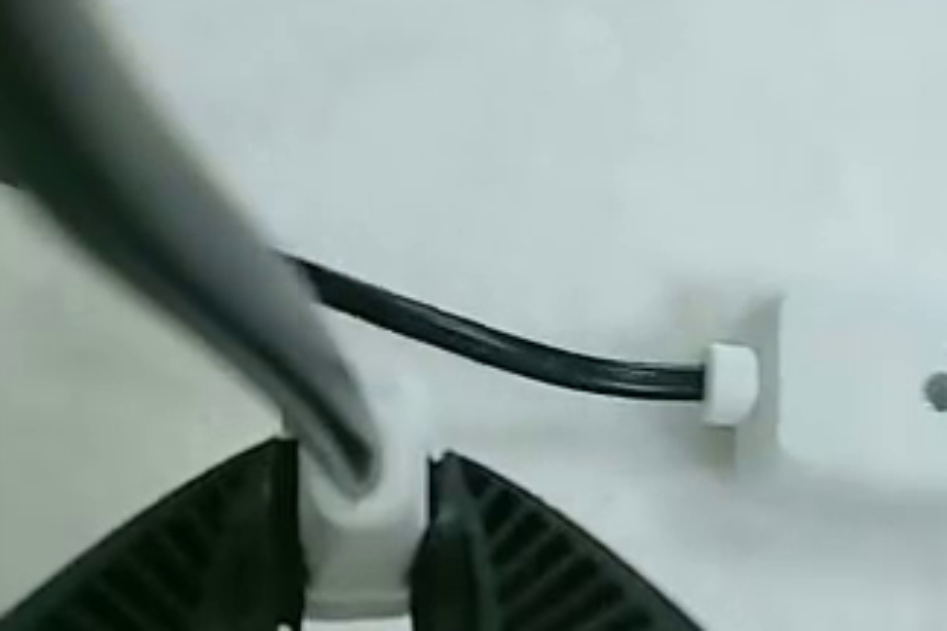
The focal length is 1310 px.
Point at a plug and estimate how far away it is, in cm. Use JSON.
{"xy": [901, 401], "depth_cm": 18.4}
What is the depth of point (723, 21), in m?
0.221
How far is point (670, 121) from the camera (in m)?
0.215
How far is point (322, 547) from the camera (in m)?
0.121
